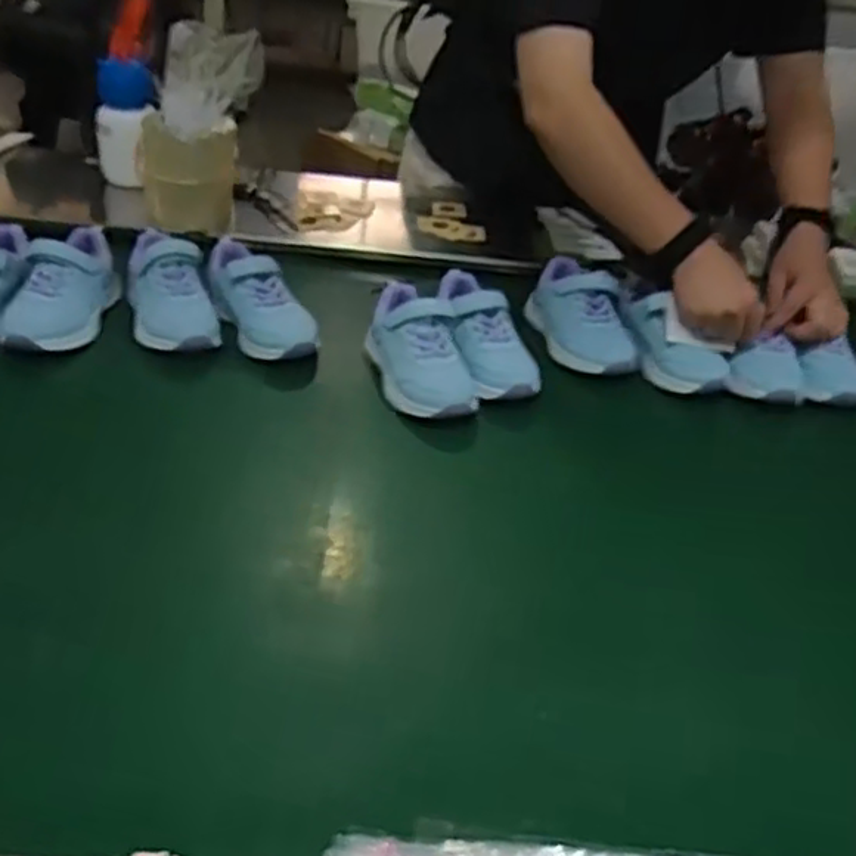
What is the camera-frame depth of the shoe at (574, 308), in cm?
96.6
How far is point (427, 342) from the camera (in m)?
0.833
